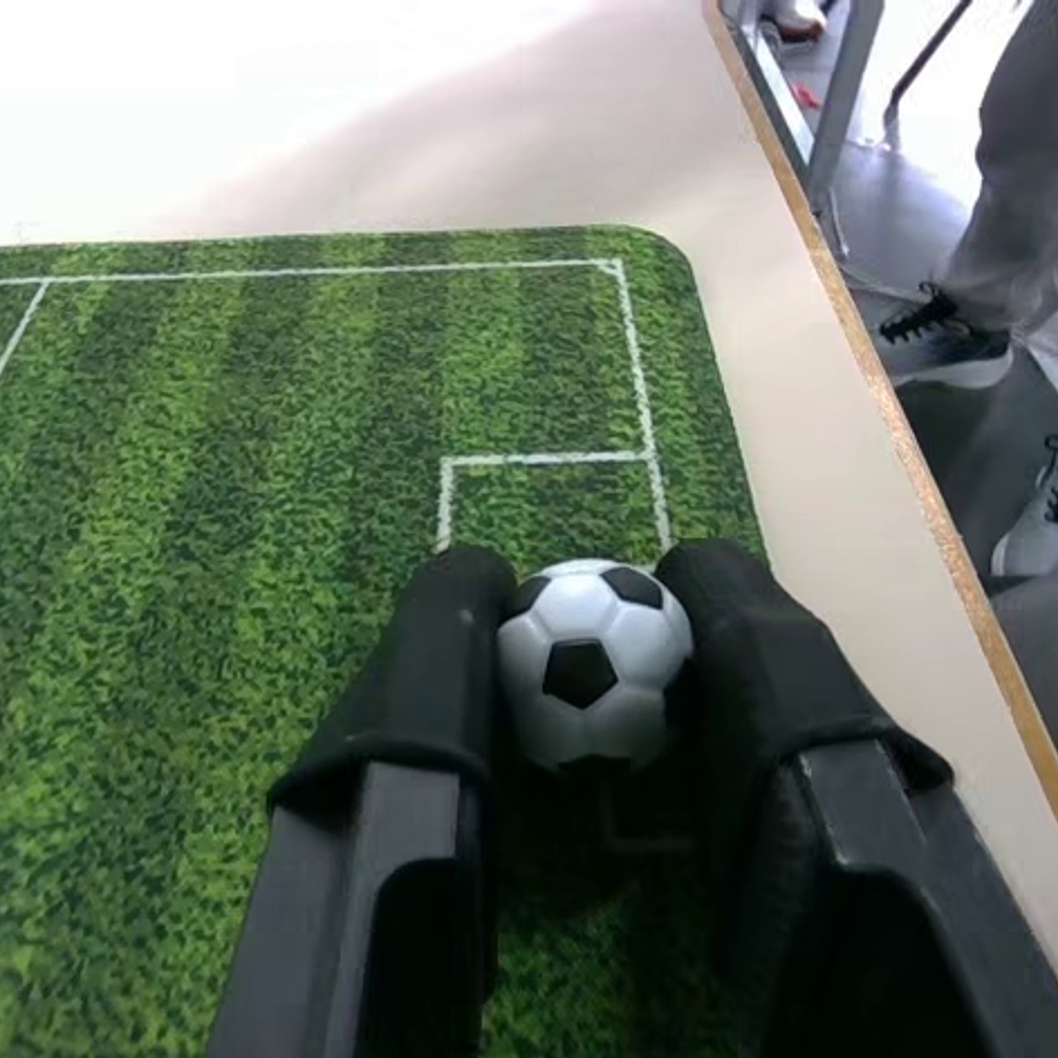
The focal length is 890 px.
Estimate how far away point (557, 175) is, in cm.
18.0
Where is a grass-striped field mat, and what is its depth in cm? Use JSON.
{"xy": [142, 561], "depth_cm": 11.7}
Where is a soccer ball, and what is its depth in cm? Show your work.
Position in the image: (588, 660)
Endpoints: (595, 561), (595, 760)
Apparent size = 760 - 561 = 199 px
Physical size: about 1.9 cm
Depth = focal length * physical size / apparent size = 890 * 1.9 / 199 = 8.5 cm
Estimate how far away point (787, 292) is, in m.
0.149
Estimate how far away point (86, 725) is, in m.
0.101
